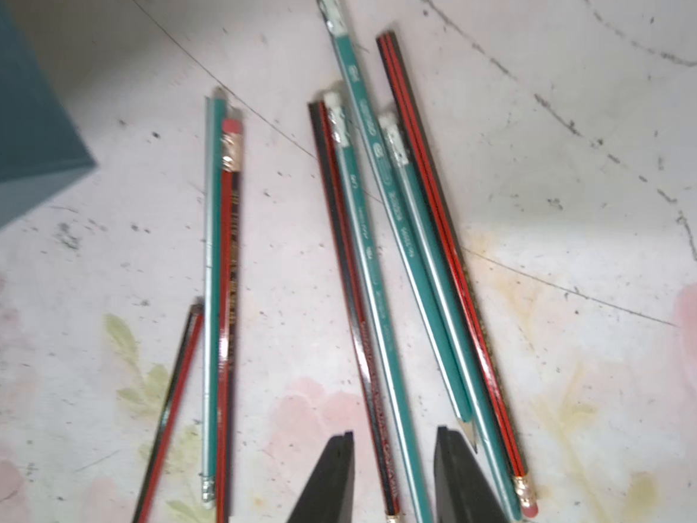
Is the pointing axis of your fingers within 4.7 centimeters of the pencils near [215, 311]? Write 1 for yes and 0 for no.
0
What's the along-axis gap between the gripper tips and the pencils near [215, 311]? [cm]
8.1 centimeters.
